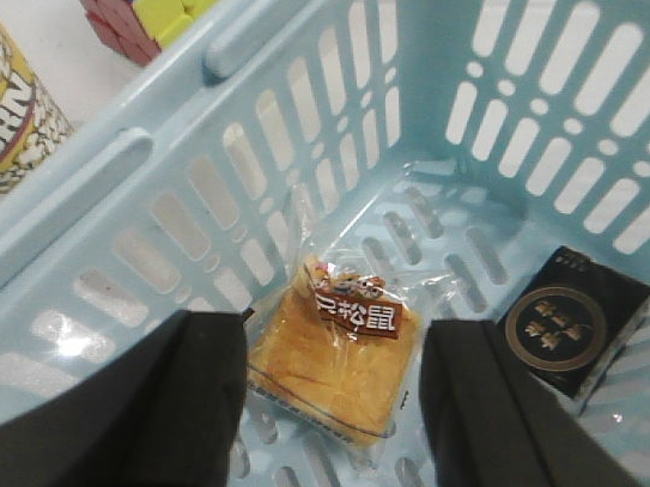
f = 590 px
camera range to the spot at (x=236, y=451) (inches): 12.9
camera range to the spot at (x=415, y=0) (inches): 10.6
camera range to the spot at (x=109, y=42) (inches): 16.8
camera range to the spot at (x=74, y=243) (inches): 7.9
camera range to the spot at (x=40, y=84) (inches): 13.8
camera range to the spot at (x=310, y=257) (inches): 11.8
